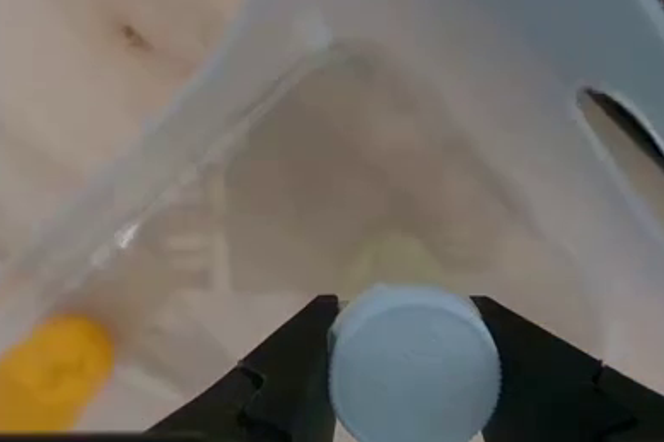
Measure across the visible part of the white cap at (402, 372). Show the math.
Physical size ~ 2.5 cm
Edges: (330, 372), (499, 372)
Apparent size = 499 - 330 = 169 px
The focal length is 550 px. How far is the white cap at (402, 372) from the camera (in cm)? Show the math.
Depth = focal length * physical size / apparent size = 550 * 2.5 / 169 = 8.1 cm
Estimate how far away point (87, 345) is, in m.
0.14
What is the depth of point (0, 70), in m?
0.13
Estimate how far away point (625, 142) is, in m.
0.15
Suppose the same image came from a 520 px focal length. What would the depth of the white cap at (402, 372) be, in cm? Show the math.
Depth = focal length * physical size / apparent size = 520 * 2.5 / 169 = 7.7 cm
